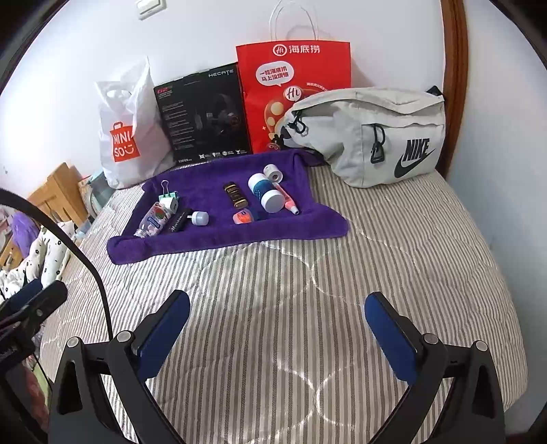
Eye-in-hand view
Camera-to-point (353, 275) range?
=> 25.2 centimetres
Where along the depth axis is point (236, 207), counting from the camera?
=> 34.8 centimetres
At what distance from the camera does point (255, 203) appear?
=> 35.9 centimetres
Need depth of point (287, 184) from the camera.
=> 38.6 centimetres
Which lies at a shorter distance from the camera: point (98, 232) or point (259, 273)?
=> Point (259, 273)
